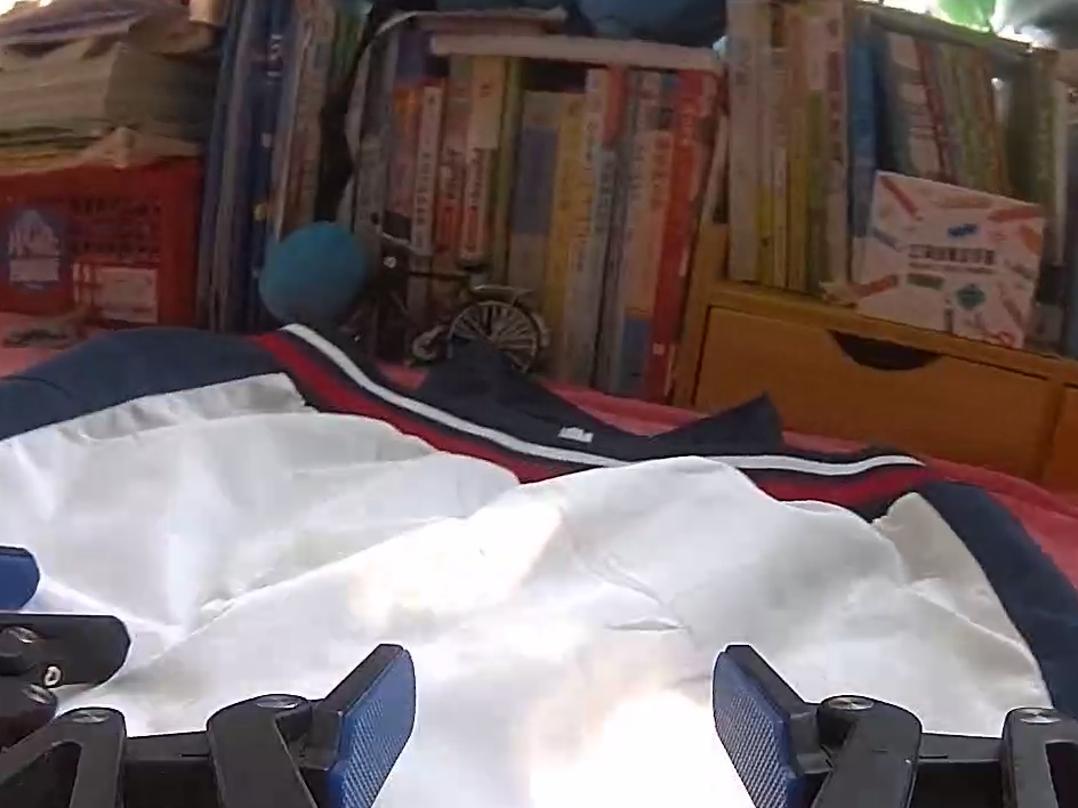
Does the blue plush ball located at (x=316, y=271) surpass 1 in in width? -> yes
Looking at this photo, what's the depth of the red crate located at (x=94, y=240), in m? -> 0.600 m
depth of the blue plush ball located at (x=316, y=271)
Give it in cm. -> 55.7 cm
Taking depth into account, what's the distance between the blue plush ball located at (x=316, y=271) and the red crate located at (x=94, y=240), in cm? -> 22.1 cm
